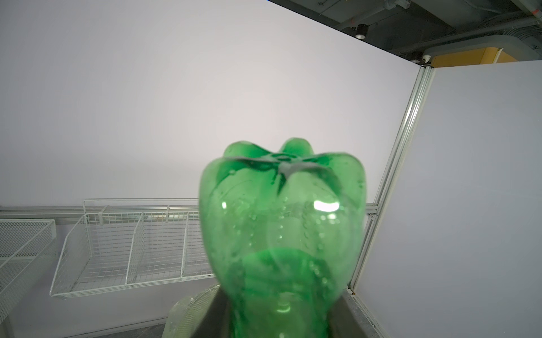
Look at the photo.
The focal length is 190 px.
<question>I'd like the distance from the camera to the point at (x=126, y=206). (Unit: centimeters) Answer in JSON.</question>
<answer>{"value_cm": 51.3}</answer>
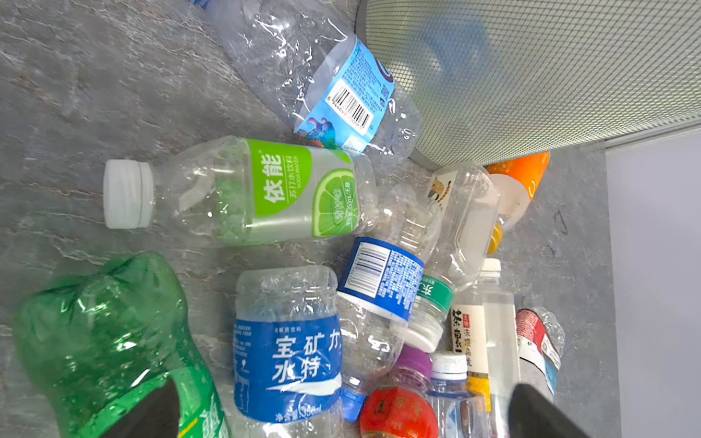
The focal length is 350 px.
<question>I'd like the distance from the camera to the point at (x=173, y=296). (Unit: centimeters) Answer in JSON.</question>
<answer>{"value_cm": 15.9}</answer>
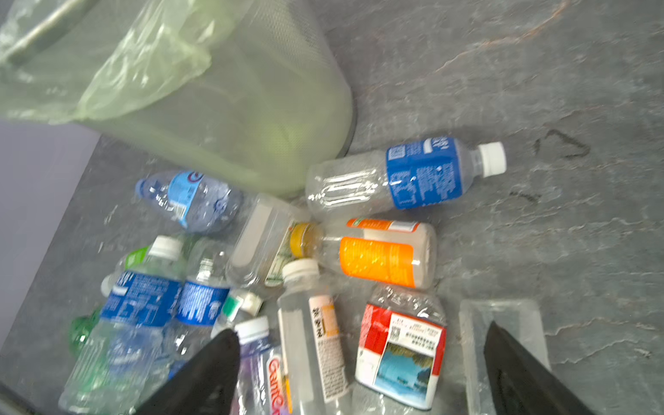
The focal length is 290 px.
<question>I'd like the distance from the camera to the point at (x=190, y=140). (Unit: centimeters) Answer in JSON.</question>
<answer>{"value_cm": 26.3}</answer>
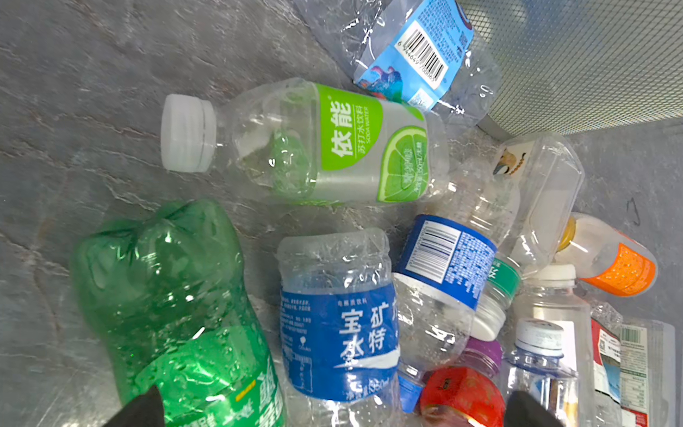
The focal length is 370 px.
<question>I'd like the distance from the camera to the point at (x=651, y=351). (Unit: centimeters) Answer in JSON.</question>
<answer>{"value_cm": 40.8}</answer>
